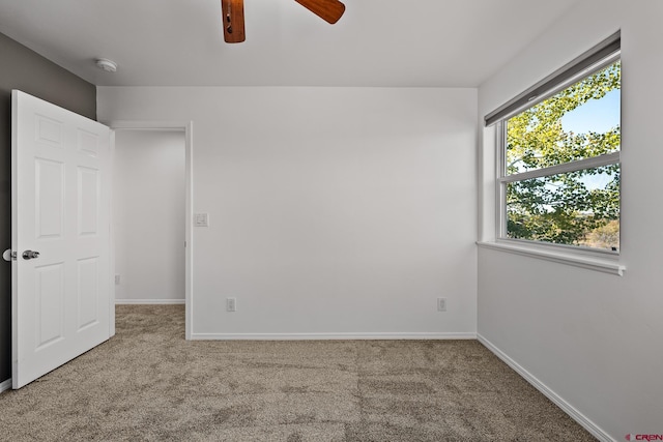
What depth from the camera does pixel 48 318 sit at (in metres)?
2.53

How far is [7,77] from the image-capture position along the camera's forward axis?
2.38 metres

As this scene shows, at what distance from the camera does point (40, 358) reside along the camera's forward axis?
8.15 feet

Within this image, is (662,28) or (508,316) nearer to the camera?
(662,28)

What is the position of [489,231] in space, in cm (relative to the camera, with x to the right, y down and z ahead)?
(142, 9, 325)

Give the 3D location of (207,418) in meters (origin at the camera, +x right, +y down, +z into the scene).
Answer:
(-0.69, 1.10, 2.01)

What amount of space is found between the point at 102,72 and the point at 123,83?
0.25 meters

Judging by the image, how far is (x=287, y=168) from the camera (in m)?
3.34

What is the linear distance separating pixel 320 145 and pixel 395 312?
1.69 meters

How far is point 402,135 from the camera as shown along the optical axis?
3.34 metres

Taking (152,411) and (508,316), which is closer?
(152,411)

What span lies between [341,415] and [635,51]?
2340 mm

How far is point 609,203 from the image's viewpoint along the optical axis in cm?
192

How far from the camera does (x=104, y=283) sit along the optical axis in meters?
3.18

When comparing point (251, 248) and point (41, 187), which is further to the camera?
point (251, 248)

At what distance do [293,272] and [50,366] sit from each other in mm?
1912

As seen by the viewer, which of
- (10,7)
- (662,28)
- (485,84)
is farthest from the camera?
(485,84)

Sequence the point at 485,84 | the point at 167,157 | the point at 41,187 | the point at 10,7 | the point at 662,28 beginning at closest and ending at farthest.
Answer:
the point at 662,28 → the point at 10,7 → the point at 41,187 → the point at 485,84 → the point at 167,157

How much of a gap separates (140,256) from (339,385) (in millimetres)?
3417

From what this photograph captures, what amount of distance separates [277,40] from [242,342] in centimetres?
251

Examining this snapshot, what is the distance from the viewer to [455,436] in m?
1.85

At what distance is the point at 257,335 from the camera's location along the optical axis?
3.34 metres

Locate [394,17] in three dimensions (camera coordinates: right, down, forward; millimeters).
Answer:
(375, -1221, 2158)
